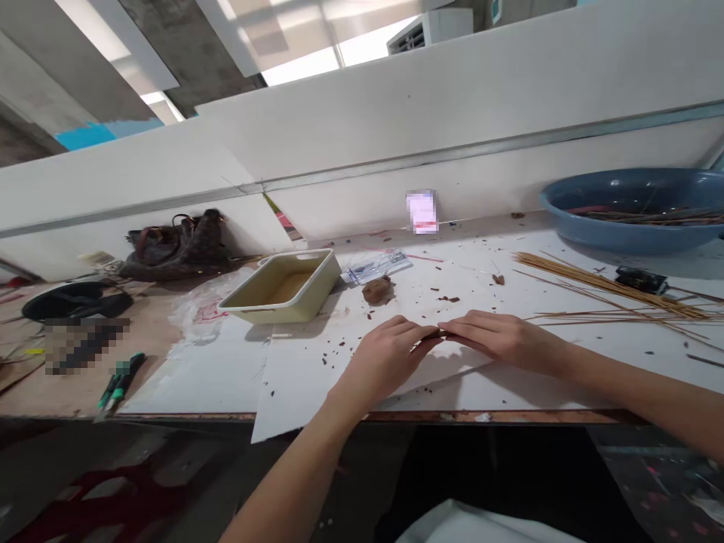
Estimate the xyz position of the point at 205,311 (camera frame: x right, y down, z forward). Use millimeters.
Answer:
(-409, 140, 707)

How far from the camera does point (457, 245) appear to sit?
0.63 metres

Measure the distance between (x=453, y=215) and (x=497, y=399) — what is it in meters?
0.69

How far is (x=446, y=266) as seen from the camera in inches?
21.88

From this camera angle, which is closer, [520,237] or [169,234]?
[520,237]

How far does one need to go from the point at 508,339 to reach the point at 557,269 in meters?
0.35

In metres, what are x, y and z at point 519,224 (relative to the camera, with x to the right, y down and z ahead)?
(0.480, -0.192, 0.641)

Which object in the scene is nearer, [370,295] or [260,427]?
[260,427]

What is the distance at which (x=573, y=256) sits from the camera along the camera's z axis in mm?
467

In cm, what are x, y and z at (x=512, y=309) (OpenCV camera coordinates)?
(28.2, 9.4, 39.6)

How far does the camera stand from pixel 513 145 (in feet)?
1.62

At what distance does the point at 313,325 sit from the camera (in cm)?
52.3

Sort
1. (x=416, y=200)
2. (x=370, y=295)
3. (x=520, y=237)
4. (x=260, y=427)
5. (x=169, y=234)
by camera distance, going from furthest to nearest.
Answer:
(x=169, y=234), (x=416, y=200), (x=520, y=237), (x=370, y=295), (x=260, y=427)

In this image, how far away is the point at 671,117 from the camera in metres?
0.39

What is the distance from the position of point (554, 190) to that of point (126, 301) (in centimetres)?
148.7

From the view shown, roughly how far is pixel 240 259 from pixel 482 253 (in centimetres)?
91.7

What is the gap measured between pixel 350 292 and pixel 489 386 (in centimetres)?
37.8

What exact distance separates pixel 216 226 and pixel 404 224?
2.158 ft

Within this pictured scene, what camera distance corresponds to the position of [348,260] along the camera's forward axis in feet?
2.38

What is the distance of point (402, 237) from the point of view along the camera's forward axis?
0.78m

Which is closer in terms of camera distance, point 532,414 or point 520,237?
point 532,414

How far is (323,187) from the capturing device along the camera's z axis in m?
0.68

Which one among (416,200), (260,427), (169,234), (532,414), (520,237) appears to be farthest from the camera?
(169,234)
